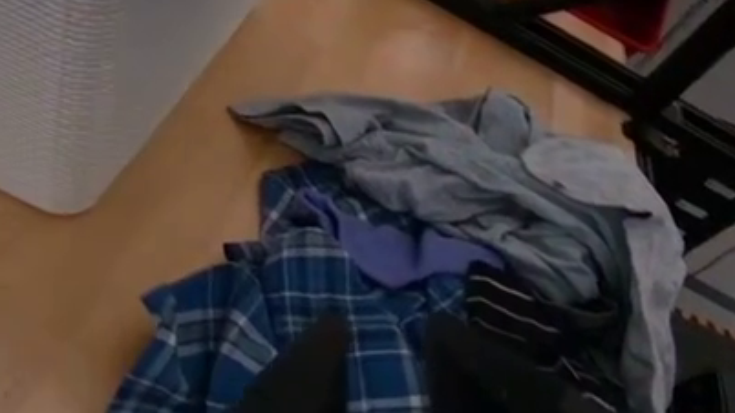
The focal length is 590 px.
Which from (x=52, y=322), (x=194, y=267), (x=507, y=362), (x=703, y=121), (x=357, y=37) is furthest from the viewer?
(x=703, y=121)

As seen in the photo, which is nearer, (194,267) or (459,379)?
(459,379)

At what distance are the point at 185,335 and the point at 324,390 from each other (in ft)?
0.827

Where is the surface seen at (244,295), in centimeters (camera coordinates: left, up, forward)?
(6.7, -4.8, 31.7)

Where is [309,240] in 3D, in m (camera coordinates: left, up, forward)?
(0.034, -0.020, 0.351)

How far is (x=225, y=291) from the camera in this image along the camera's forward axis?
32.1 centimetres

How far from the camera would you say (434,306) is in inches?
14.07

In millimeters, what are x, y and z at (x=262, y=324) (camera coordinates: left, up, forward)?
(56, -63, 310)

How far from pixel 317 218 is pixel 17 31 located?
0.199m

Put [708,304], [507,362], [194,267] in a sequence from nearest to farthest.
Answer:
[507,362] < [194,267] < [708,304]

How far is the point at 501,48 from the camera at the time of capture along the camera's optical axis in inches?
29.32

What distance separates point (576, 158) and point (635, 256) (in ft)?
0.265

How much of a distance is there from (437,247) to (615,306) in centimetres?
13.3

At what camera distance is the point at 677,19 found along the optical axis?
2.195m

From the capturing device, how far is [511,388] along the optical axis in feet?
0.243

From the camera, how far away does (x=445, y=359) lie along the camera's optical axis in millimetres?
89

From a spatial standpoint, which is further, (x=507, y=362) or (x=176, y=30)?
(x=176, y=30)

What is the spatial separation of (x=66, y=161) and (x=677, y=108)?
2.424ft

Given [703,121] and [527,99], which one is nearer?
[527,99]

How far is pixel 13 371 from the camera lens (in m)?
0.296

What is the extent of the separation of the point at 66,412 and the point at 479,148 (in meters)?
0.323

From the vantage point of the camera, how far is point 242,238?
1.346 feet

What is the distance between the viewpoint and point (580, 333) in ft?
1.376
